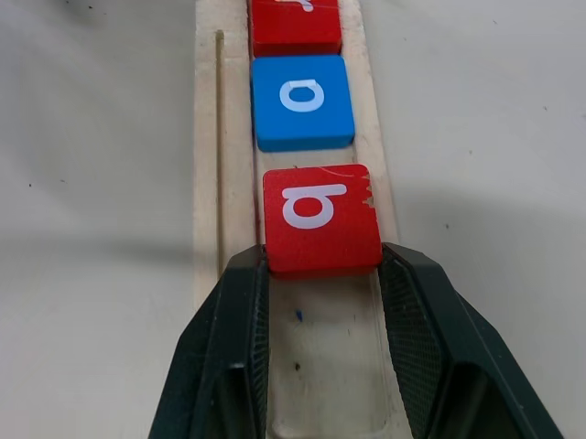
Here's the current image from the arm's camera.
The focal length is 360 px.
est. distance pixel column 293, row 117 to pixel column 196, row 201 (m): 0.039
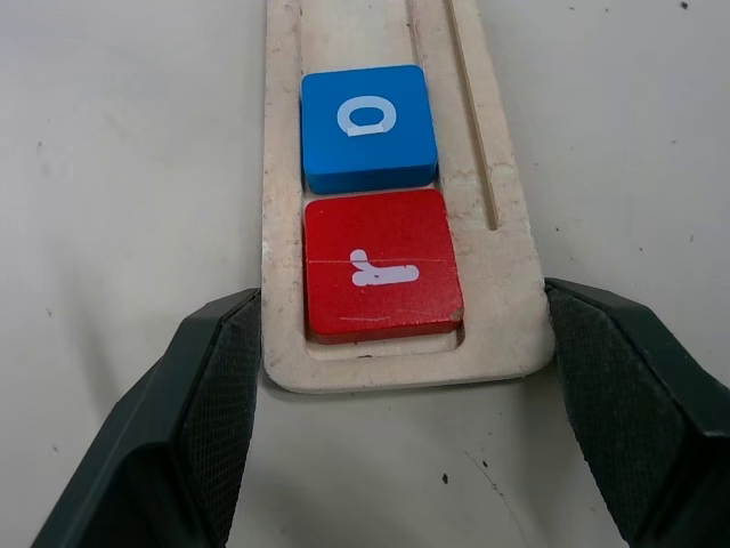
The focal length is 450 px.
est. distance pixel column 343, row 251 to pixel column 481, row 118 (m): 0.050
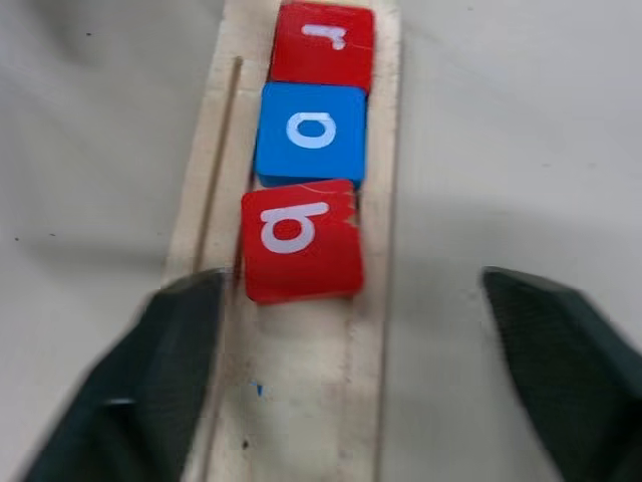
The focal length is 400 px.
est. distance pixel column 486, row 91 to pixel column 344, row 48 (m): 0.050
